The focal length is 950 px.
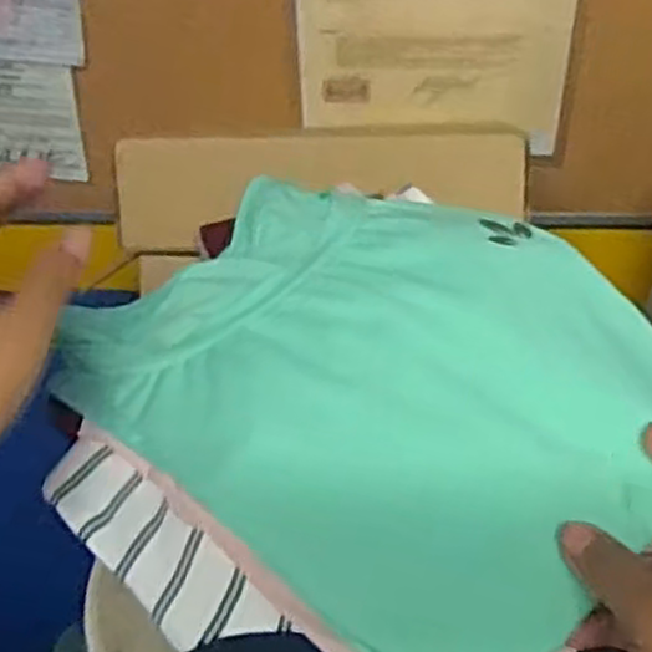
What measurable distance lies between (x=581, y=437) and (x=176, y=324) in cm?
19.8

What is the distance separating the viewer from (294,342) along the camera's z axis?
41.1 cm

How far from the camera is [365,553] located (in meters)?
0.37

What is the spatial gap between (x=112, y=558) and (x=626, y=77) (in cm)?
54.6

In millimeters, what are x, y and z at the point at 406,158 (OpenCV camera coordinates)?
(51, -106, 594)

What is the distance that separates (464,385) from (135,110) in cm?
51.9

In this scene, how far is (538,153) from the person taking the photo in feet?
2.58

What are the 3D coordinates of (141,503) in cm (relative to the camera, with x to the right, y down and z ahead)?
(-8.5, 8.1, 43.7)

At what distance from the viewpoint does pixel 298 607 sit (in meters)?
0.37

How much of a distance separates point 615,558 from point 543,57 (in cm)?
48.9

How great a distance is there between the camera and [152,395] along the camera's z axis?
0.43m

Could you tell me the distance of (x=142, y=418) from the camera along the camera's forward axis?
1.402 ft

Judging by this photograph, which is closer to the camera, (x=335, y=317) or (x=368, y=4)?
(x=335, y=317)

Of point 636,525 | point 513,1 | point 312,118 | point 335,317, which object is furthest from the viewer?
point 312,118

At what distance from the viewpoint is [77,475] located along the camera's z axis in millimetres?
455

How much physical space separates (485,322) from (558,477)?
0.241 feet

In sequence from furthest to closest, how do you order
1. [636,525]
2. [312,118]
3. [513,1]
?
[312,118], [513,1], [636,525]

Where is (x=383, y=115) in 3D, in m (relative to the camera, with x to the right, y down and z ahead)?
(0.048, -0.173, 0.773)

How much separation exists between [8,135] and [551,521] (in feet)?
2.04

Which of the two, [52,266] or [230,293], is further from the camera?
[230,293]

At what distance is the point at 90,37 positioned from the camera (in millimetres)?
746

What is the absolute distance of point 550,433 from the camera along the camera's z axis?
1.237 ft

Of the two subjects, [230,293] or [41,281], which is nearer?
[41,281]
